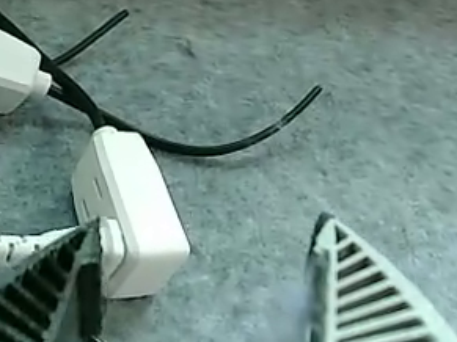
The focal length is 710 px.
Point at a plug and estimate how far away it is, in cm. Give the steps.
Location: (118, 184)
Edge pixels: (96, 131), (155, 290)
Size in pixels = √((155 - 96)² + (290 - 131)²) = 170 px
True size ≈ 7.1 cm
Depth = focal length · true size / size in pixels = 710 · 7.1 / 170 = 29.7 cm
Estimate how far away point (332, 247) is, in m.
0.126
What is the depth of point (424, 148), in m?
0.421
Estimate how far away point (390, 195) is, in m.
0.380
